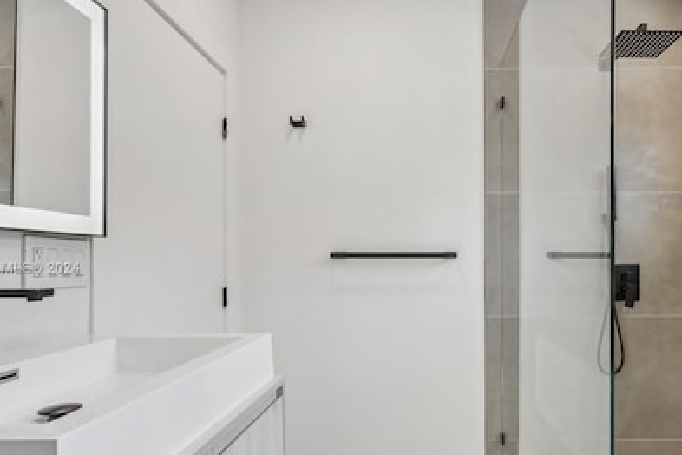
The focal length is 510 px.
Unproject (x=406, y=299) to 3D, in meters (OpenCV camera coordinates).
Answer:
(0.32, 0.35, 2.41)

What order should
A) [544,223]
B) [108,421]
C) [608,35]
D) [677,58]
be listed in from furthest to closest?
[677,58] > [544,223] > [608,35] > [108,421]

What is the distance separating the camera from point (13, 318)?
1.16m

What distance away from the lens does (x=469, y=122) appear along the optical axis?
7.95 feet

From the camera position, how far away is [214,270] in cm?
222

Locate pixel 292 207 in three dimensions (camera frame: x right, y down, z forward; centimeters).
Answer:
(-22, -9, 252)

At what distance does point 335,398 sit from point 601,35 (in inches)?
75.4

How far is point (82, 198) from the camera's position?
1346 mm

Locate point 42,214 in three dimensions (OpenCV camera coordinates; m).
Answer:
(-0.63, -0.02, 1.21)

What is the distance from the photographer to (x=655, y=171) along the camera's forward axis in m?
2.25

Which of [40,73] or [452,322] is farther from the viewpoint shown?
[452,322]

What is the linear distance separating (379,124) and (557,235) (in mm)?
1256

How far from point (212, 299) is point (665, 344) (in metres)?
2.06

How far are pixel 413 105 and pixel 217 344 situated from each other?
1.60 m

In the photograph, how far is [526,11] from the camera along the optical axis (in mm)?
1948

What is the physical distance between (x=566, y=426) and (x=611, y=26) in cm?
101

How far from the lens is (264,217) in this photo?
2538 mm

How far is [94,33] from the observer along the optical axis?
1412mm

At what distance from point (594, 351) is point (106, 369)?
1149 mm

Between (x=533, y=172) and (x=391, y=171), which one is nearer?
(x=533, y=172)

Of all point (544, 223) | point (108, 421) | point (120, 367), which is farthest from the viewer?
point (544, 223)

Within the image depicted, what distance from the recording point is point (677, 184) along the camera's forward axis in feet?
7.30
